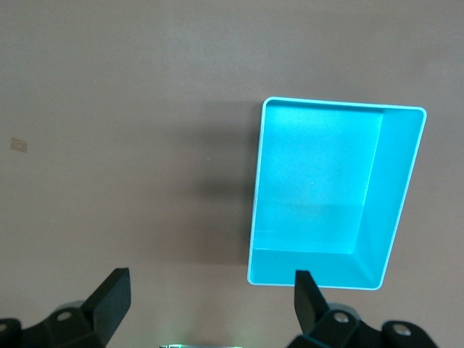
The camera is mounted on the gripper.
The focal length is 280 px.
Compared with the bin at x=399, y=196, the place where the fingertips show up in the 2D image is lower.
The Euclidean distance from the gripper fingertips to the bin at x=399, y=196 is 0.40m.
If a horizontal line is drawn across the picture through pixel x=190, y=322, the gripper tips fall above it.
